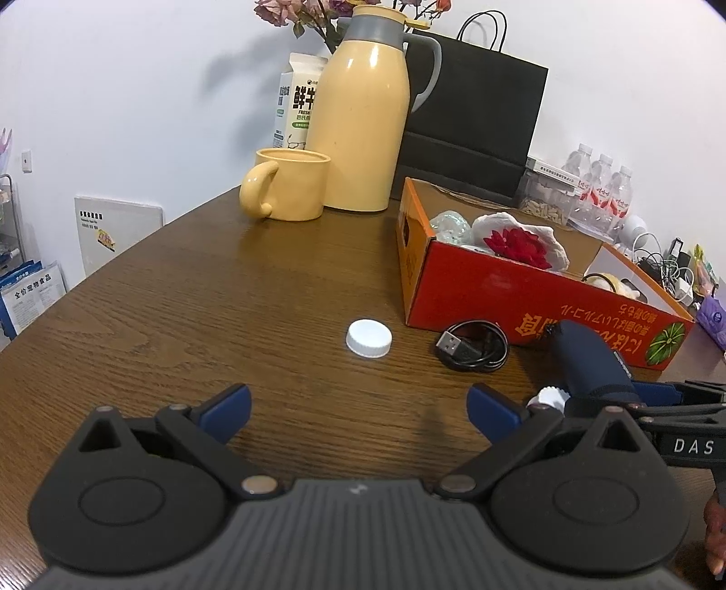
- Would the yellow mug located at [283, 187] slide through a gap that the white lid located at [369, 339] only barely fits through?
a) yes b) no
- b
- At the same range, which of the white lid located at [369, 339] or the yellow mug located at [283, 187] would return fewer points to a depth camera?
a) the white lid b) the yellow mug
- a
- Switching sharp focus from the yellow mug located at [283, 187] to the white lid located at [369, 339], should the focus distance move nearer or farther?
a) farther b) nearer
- b
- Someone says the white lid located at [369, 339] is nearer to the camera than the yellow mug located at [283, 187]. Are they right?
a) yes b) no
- a
